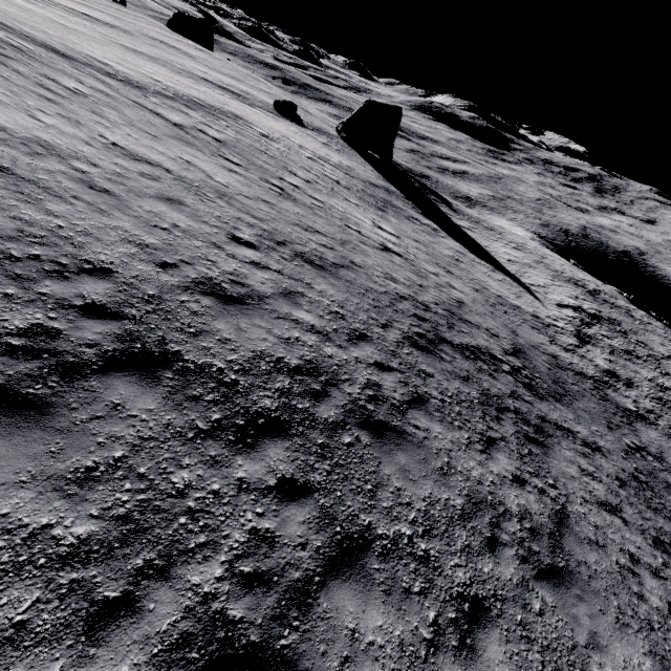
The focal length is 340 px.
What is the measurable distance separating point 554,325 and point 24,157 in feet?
87.2

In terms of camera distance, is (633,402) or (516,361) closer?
(516,361)

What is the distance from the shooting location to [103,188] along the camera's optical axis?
7.90 meters

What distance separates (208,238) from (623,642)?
11.9 m

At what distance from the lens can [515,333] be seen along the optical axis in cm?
1670

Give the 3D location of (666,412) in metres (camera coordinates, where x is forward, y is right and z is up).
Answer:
(18.84, 18.58, -4.33)

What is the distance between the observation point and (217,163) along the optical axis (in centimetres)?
1313

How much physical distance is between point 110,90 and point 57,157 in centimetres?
822

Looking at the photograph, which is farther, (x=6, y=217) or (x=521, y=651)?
(x=6, y=217)

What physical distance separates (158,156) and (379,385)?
33.0 ft

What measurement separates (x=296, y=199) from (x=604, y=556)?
15075 millimetres

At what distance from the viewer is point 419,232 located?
23656 millimetres

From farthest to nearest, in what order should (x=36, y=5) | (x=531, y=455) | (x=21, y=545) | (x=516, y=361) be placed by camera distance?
(x=36, y=5) → (x=516, y=361) → (x=531, y=455) → (x=21, y=545)

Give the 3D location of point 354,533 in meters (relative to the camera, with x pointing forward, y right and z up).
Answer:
(4.97, 0.29, -2.93)

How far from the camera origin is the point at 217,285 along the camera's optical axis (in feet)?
24.3

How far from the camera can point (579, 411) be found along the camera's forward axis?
13578 mm

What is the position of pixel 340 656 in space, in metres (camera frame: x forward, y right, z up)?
(3.85, 0.05, -3.69)

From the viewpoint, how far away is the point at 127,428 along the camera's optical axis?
14.5ft

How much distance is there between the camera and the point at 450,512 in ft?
20.1

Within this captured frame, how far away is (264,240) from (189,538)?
320 inches

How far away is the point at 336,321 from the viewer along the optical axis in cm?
882

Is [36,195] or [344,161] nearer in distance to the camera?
[36,195]

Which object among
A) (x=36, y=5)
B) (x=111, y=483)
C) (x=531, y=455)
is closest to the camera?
(x=111, y=483)
